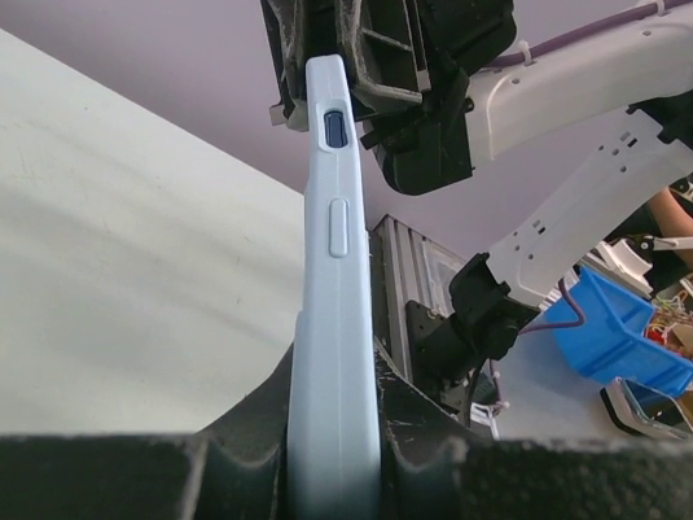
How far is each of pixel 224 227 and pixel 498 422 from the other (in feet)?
1.312

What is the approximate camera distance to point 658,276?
1.524 m

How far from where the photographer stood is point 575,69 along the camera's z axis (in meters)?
0.352

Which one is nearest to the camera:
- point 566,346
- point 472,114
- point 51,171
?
point 472,114

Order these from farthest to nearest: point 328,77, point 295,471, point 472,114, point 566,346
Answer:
1. point 566,346
2. point 472,114
3. point 328,77
4. point 295,471

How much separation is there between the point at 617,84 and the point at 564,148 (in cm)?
43.9

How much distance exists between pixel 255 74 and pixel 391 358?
17.24 inches

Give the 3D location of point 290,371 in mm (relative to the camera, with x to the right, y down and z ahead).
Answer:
(-12, 23, 106)

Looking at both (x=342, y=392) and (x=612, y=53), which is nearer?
(x=342, y=392)

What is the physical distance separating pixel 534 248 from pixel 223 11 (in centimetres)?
50.4

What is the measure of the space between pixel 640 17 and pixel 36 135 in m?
0.545

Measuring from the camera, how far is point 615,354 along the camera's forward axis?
0.797 m

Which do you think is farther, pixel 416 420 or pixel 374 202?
pixel 374 202

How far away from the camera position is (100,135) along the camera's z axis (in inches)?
22.56

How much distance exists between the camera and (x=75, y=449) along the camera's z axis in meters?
0.033

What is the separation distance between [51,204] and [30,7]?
383 millimetres

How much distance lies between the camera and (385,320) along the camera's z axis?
64.8 cm

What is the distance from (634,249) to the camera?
1446 millimetres

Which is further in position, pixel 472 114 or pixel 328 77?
pixel 472 114

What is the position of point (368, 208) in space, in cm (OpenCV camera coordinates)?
(3.7, -8.6, 85.0)

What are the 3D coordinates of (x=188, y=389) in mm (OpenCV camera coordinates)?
(-125, 102, 395)

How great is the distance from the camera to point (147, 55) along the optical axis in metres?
0.704

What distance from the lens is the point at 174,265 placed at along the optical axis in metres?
0.490
